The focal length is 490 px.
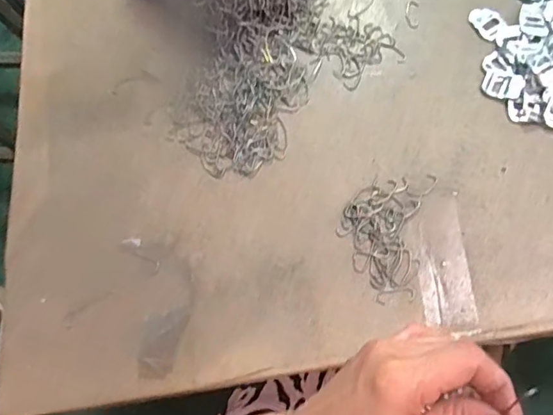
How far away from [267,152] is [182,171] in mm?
85

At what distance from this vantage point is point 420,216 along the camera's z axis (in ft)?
1.456

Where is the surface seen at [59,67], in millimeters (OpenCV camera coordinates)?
(-225, -148, 554)

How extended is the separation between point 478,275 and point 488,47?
240 mm

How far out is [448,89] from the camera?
1.577ft

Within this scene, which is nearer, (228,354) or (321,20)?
(228,354)

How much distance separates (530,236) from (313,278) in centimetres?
20.0

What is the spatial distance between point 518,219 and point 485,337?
0.365 ft

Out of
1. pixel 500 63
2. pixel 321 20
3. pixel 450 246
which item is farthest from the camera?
pixel 321 20

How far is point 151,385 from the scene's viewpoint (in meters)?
0.439

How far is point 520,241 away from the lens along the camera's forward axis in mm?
422

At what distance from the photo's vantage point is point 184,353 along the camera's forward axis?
440mm

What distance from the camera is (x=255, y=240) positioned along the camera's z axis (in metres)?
0.464

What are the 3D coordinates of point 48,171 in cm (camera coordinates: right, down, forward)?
(-21.9, -3.6, 51.6)

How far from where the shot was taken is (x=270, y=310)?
44.1 cm

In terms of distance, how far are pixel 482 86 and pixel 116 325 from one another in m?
0.413

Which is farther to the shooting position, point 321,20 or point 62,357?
point 321,20

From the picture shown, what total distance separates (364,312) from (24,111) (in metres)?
0.399

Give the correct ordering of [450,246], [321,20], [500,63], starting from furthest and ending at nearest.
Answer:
[321,20] > [500,63] > [450,246]

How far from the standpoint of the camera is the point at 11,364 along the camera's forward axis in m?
0.461

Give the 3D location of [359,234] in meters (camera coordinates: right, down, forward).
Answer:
(0.077, 0.025, 0.448)

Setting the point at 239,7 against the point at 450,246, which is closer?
the point at 450,246

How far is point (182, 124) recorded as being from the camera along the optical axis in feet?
1.696
